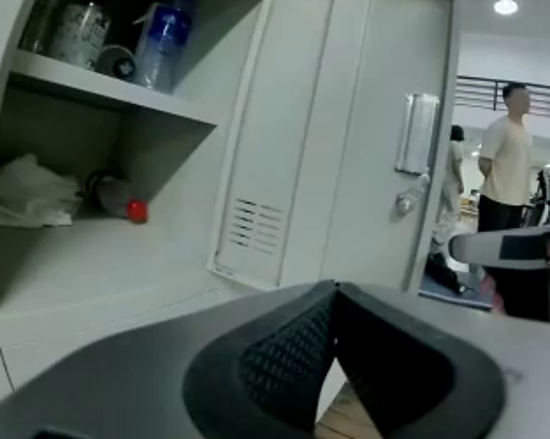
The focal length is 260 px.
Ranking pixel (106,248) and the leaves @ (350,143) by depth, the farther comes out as pixel (106,248).
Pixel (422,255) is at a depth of 26.7 cm.
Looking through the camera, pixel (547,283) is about 16.8 cm away.
